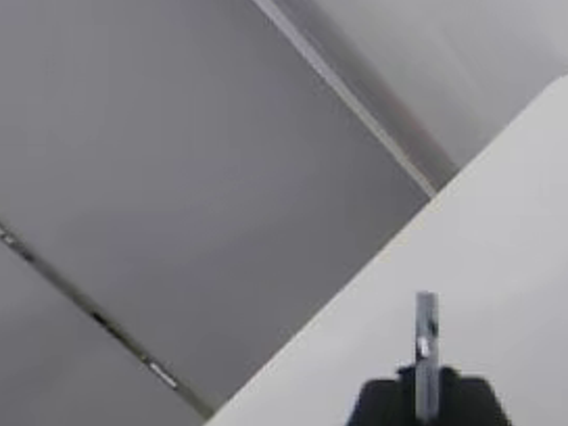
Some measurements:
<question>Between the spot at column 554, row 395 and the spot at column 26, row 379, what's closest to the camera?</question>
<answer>the spot at column 554, row 395</answer>
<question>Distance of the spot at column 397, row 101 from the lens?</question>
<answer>113.2 cm</answer>
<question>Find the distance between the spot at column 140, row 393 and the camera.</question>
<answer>113.8 cm</answer>
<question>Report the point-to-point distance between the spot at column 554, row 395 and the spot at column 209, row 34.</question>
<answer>73.9 cm</answer>
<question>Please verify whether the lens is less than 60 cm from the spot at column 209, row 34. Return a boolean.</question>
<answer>false</answer>
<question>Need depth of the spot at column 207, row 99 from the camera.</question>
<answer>112.9 cm</answer>
